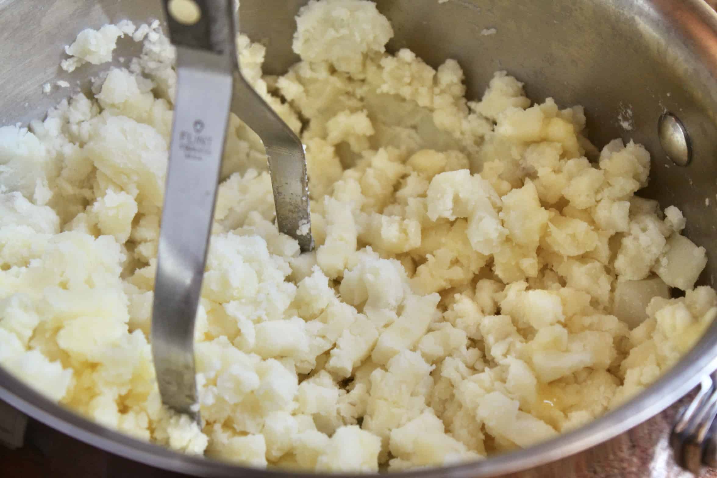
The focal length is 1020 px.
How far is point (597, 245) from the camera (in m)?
0.316
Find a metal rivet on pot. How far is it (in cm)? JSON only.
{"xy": [675, 139], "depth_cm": 30.5}
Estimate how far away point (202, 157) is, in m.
0.241
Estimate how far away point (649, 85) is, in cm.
30.9
